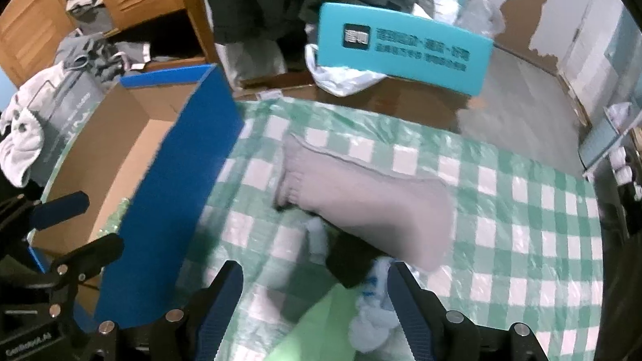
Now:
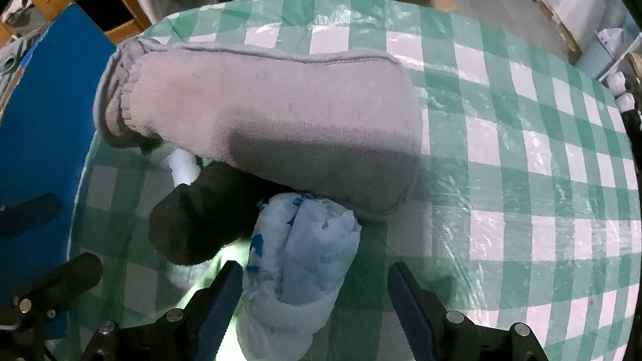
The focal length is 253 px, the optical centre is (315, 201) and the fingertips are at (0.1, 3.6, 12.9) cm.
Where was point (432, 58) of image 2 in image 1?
[464, 177]
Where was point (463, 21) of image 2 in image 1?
[488, 149]
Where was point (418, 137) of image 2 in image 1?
[450, 230]
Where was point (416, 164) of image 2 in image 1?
[446, 245]
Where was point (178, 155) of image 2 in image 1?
[313, 222]
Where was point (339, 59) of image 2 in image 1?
[414, 179]
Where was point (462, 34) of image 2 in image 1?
[486, 159]
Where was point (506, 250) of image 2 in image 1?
[492, 296]
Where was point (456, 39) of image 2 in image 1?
[481, 163]
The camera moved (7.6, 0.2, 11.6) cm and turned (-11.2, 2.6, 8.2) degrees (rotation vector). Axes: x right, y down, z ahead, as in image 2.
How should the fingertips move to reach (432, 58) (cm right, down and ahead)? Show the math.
In image 1: (464, 177)
Lens distortion: too large to triangulate
Depth ≈ 16.1 cm
Right of the camera ≈ 9.3 cm
Down from the camera ≈ -11.3 cm
Offset = (right, down, depth) − fingertips = (9.3, -11.3, 16.1) − (0.1, 3.6, 12.9) = (9.2, -14.9, 3.2) cm
Would the fingertips close on that exact spot? no
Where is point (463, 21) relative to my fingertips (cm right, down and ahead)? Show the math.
In image 1: (488, 149)
Lens distortion: too large to triangulate
Depth ≈ 15.2 cm
Right of the camera ≈ 13.2 cm
Down from the camera ≈ -16.0 cm
Offset = (right, down, depth) − fingertips = (13.2, -16.0, 15.2) − (0.1, 3.6, 12.9) = (13.1, -19.6, 2.3) cm
Would the fingertips close on that exact spot? no
